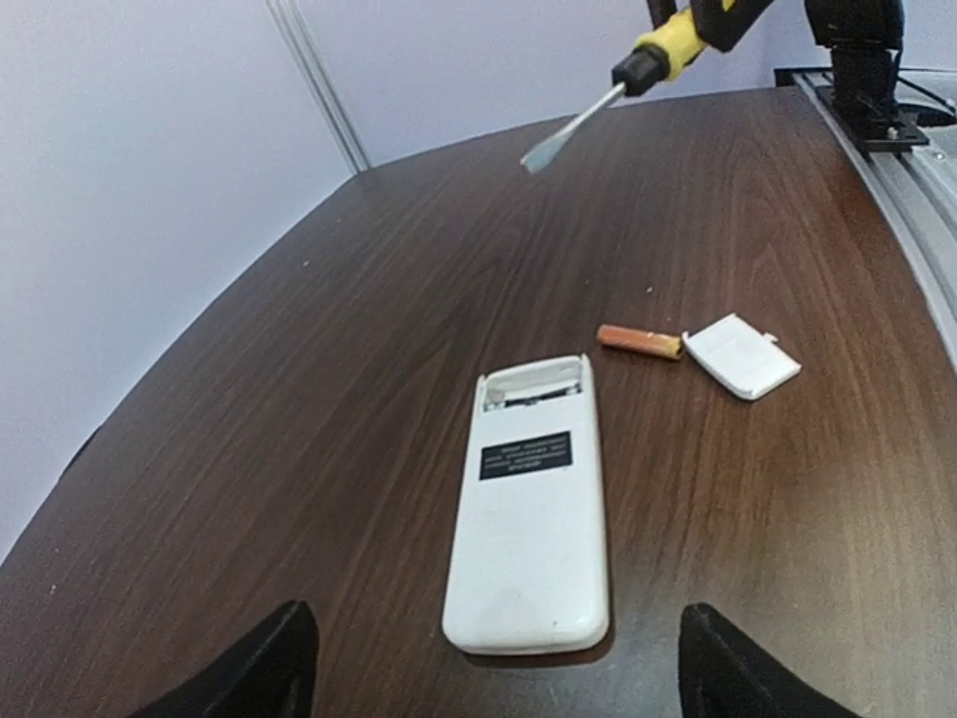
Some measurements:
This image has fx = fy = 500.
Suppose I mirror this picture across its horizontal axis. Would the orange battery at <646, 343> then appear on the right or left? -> right
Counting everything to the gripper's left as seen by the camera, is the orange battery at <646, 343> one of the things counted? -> no
